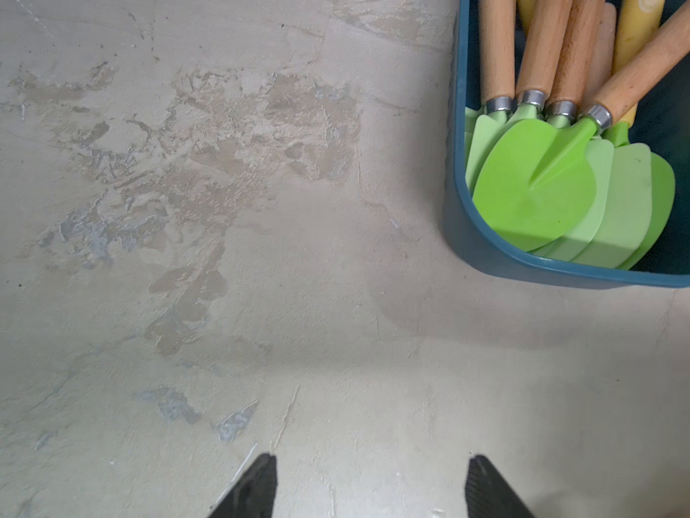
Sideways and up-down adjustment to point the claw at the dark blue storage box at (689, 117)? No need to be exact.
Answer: Right by 20 cm, up by 8 cm
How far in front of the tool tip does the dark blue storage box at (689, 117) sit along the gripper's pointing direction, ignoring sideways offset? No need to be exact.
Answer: 17 cm
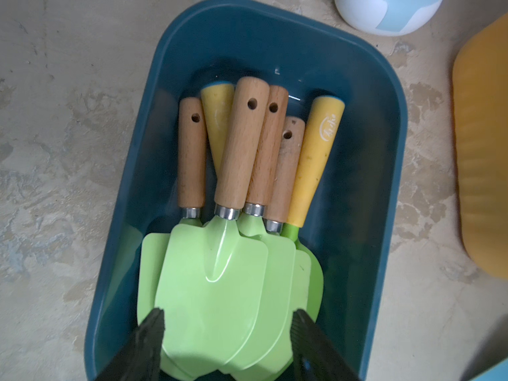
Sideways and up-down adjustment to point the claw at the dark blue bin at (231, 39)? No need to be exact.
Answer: Left by 0 cm, up by 11 cm
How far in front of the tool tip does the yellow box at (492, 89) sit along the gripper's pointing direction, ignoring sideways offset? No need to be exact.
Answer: 14 cm
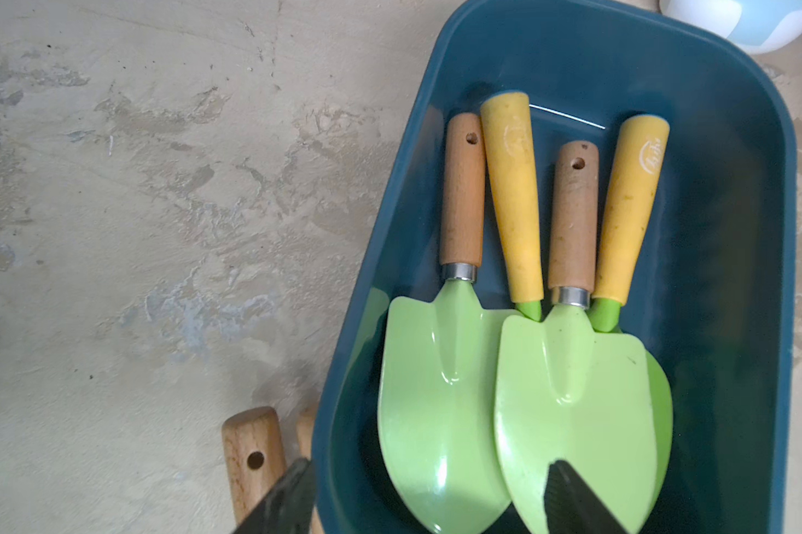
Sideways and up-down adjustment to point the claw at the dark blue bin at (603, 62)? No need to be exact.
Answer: Right by 9 cm, up by 9 cm
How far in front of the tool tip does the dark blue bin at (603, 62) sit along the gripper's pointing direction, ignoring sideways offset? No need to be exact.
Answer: 16 cm
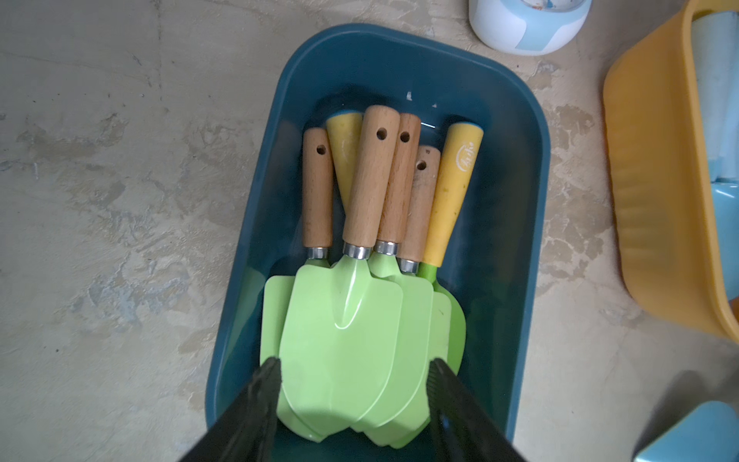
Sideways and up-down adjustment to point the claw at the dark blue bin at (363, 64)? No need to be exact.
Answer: Right by 0 cm, up by 10 cm
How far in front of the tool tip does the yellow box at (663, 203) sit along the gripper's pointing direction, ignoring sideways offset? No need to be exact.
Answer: 11 cm
